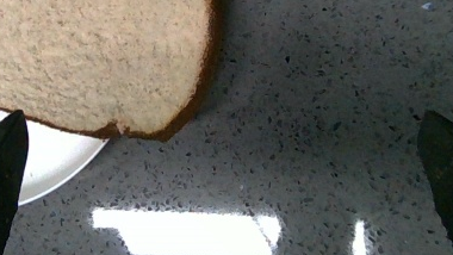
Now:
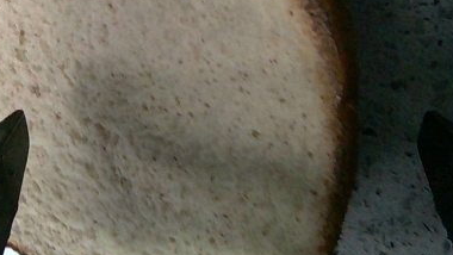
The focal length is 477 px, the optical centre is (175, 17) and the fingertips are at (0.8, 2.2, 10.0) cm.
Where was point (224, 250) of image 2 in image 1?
[157, 82]
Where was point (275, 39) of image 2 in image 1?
out of view
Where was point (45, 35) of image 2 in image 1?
out of view
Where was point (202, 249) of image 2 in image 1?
[146, 85]
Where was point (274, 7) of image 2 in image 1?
out of view
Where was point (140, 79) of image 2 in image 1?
[123, 6]
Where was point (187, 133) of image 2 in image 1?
[144, 28]
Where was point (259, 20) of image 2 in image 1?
out of view
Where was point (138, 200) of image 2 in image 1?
[114, 67]
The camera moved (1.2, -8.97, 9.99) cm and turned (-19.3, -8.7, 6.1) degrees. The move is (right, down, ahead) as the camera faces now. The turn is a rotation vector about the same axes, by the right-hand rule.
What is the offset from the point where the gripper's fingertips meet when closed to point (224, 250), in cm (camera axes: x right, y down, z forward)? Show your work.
Same point in image 1: (157, 82)
Lens distortion: small
Corrected for the turn = (157, 82) rotated by (19.3, 8.7, -6.1) degrees = (229, -83)
Disparity in y = -83 - 250 = -333 px
Pixels from centre = -83 - 17 = -100 px
Depth = (focal length × move down - pixels from centre × move ahead) / disparity = (477 × (-8.97) - (-100) × 9.99) / (-333) = (-4278.69 - (-999)) / (-333) = -3279.69 / (-333) = 9.8 cm
Right of the camera = (x - centre x) × depth / focal length = (224 - 175) × 9.8 / 477 = 1.0 cm
Down from the camera = (y - centre y) × depth / focal length = (250 - 17) × 9.8 / 477 = 4.8 cm
Offset = (right, down, depth) - fingertips = (1.0, 4.8, 9.8) - (0.8, 2.2, 10.0) = (0.2, 2.6, -0.2) cm
Between the fingers? no
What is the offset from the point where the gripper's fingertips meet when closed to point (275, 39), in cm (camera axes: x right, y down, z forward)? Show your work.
Same point in image 1: out of view, so can't triangulate
Estimated depth ≈ 8.7 cm
Right of the camera = (x - centre x) × depth / focal length = (275 - 175) × 8.7 / 477 = 1.8 cm
Down from the camera = (y - centre y) × depth / focal length = (39 - 17) × 8.7 / 477 = 0.4 cm
Offset = (right, down, depth) - fingertips = (1.8, 0.4, 8.7) - (0.8, 2.2, 10.0) = (1.0, -1.8, -1.3) cm
Between the fingers? no
